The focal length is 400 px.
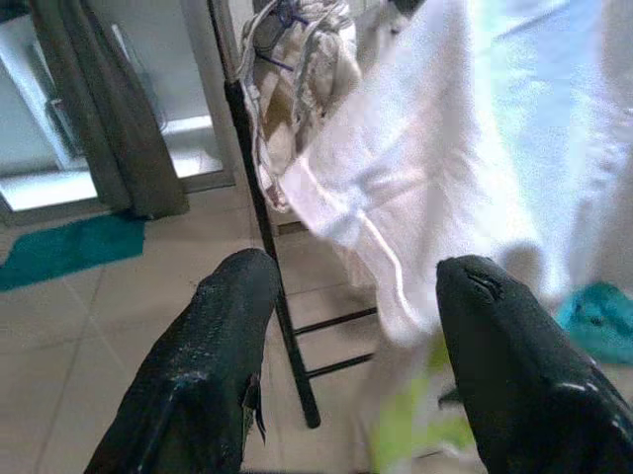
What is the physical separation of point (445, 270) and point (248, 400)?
0.174ft

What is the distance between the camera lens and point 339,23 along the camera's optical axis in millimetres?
537

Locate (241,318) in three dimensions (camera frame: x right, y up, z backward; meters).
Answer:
(-0.014, -0.014, -0.072)

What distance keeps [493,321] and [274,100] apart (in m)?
0.627

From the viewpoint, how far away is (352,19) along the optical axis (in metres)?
0.562

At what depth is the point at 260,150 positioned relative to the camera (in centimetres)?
67.1

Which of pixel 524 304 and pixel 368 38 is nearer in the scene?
pixel 524 304

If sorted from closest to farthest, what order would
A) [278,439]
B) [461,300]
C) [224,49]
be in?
[461,300] → [224,49] → [278,439]

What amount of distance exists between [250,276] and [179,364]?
0.029 meters

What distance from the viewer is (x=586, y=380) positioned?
5.8cm

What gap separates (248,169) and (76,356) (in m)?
0.747

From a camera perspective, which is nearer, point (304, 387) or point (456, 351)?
point (456, 351)

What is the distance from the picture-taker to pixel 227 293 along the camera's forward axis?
2.98 inches

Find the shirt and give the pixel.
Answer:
(475,147)

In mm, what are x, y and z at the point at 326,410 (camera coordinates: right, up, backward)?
(22, -388, -912)

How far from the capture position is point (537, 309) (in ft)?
0.234

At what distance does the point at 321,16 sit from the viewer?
536mm

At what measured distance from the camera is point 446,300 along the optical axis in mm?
94
